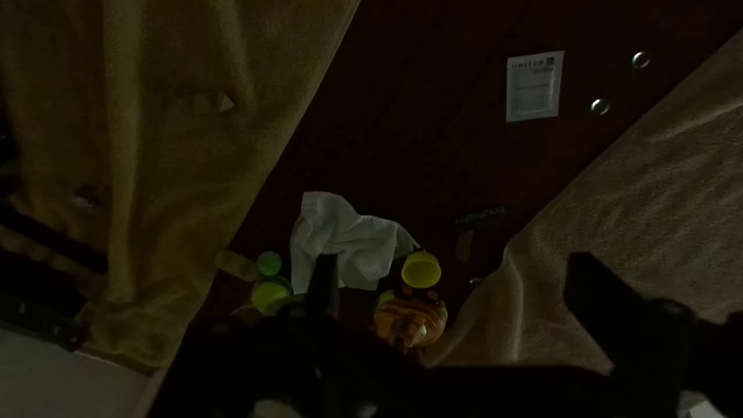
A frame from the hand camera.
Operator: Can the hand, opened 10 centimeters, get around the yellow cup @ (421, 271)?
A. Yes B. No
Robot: A.
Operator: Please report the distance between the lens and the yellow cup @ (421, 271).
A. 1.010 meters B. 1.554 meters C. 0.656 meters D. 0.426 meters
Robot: C.
